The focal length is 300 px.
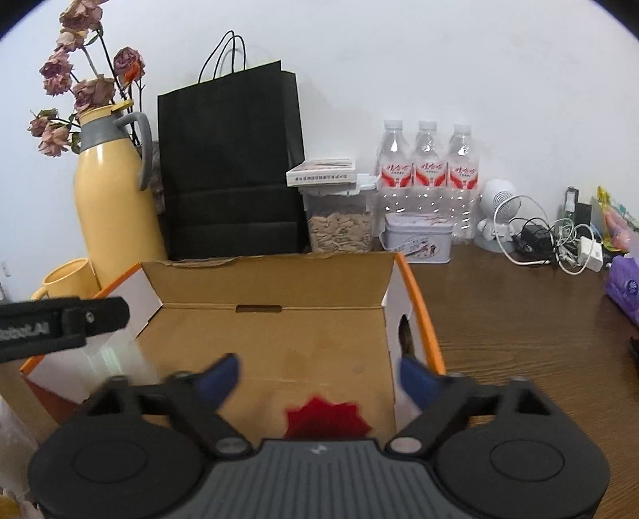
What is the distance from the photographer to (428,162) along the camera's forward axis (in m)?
0.456

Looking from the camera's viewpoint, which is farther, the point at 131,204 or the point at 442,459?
the point at 131,204

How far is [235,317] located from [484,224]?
0.466 meters

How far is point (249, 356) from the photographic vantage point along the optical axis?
284 mm

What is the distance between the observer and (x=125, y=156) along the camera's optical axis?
0.350 m

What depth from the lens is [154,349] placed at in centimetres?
29.5

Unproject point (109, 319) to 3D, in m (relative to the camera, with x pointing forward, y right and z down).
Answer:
(0.119, -0.103, 0.015)

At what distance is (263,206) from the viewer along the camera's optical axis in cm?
46.2

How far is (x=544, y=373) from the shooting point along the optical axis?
0.217 metres

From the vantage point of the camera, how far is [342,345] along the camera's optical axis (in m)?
0.290

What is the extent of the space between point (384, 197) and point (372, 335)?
0.286 meters

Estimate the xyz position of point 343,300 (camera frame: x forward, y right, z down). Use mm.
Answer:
(340, 27, 14)

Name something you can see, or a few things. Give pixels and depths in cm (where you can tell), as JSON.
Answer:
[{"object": "purple pack", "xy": [623, 291]}, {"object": "tin", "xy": [417, 239], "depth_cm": 43.1}]

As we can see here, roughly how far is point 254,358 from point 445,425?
24.0 cm

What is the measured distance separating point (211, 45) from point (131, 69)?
234 millimetres

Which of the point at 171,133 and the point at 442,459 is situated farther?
the point at 171,133

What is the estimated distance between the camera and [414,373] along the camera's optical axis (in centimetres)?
11.6

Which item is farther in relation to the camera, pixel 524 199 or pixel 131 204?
pixel 524 199
